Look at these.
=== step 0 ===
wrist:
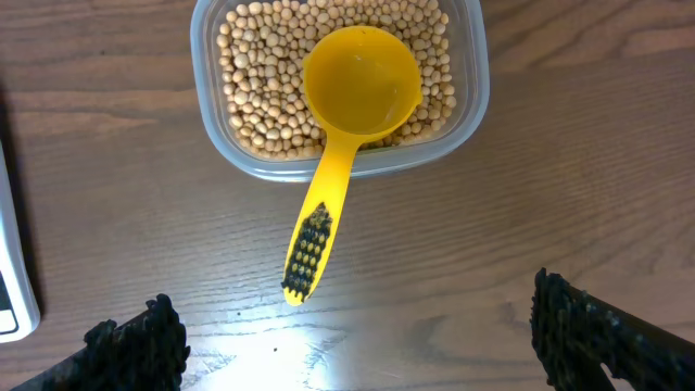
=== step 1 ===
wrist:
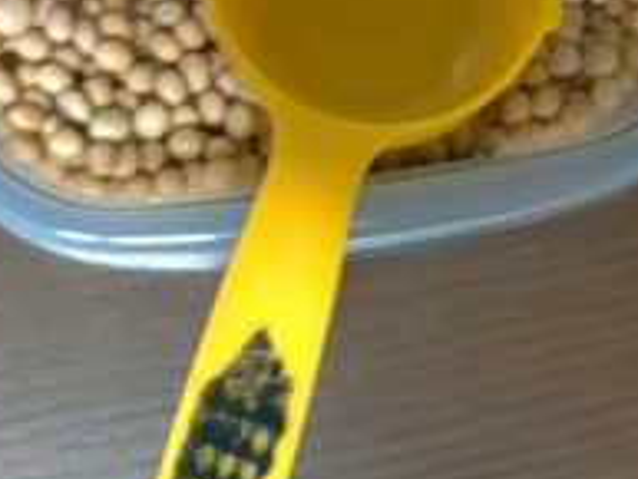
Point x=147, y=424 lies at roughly 264 millimeters from the camera.
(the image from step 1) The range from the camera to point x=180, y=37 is 214 millimeters.
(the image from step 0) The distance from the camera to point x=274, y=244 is 265 millimeters.
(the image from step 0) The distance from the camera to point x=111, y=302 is 256 millimeters.
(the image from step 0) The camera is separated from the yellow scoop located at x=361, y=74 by 212 millimeters.
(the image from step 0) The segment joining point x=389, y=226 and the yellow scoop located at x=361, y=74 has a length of 116 millimeters.
